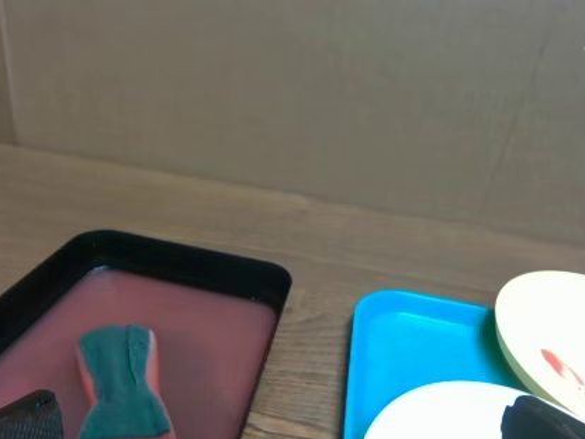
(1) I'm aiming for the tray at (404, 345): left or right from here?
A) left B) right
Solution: B
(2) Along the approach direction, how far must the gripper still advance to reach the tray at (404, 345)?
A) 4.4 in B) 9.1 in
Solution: B
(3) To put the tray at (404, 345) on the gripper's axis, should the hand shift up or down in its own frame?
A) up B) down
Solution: B
